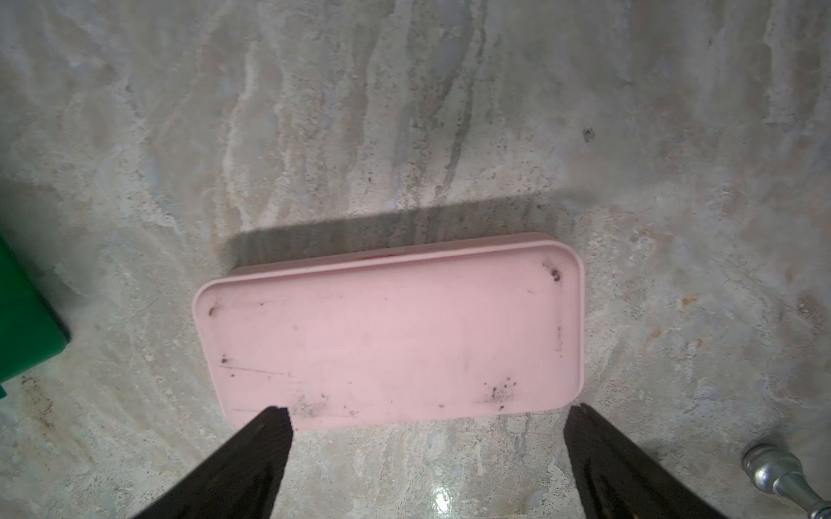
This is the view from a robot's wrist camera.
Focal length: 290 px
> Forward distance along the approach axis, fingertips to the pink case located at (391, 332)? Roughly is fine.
0.05 m.
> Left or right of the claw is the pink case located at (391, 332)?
Left.
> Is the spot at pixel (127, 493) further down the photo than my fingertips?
Yes.
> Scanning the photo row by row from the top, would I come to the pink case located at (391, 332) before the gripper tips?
Yes.
